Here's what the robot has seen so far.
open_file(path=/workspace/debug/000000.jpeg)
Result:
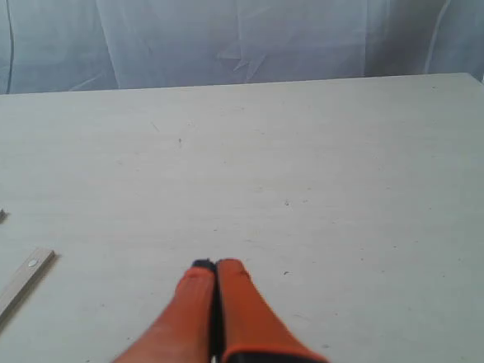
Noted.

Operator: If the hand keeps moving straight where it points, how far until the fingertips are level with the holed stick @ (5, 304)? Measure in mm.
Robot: approx. 175 mm
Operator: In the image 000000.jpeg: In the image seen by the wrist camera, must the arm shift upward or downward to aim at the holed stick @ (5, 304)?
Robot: down
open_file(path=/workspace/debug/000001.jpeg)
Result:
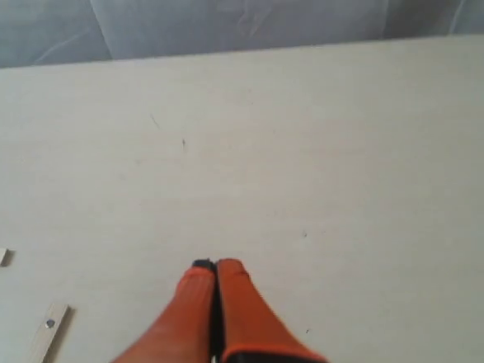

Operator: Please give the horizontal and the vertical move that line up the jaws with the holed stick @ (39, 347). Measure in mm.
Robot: left by 150 mm, then down by 183 mm
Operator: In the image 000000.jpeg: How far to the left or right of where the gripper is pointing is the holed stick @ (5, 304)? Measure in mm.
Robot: left by 169 mm
